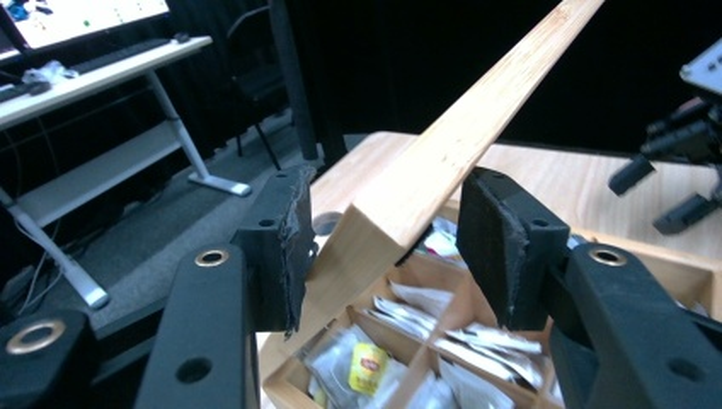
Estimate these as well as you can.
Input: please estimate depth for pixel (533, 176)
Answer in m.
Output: 0.482 metres.
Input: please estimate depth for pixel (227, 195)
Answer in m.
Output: 1.904 metres.
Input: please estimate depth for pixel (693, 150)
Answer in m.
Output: 0.324 metres.
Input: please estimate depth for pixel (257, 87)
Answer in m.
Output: 1.874 metres.
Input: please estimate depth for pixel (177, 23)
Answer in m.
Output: 2.009 metres.
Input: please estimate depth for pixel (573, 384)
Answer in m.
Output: 0.061 metres.
